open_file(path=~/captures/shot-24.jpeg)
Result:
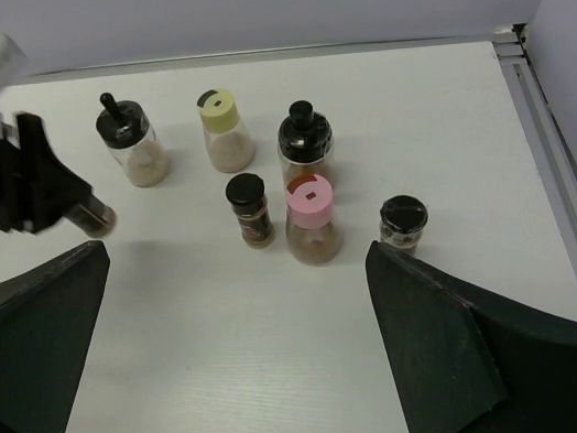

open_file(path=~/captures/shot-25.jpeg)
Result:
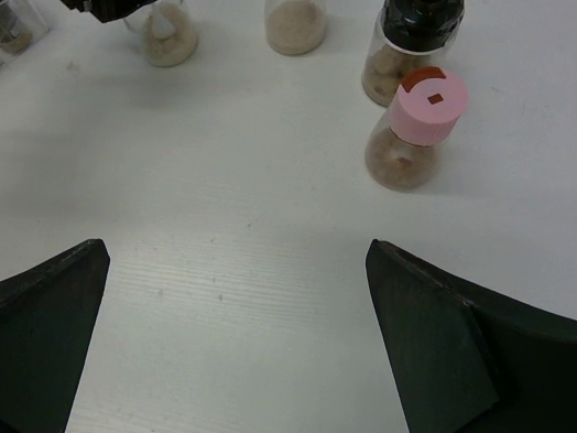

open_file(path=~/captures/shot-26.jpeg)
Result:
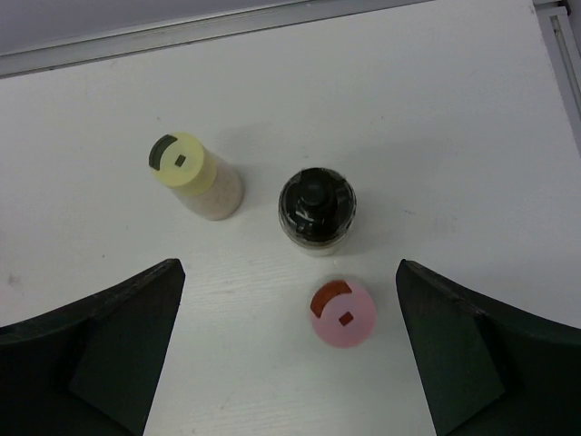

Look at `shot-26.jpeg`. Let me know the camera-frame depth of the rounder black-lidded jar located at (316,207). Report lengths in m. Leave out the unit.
0.239
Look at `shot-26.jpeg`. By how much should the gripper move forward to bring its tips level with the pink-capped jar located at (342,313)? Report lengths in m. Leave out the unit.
0.029
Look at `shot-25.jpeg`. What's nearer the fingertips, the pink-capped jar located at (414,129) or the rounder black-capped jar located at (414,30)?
pink-capped jar
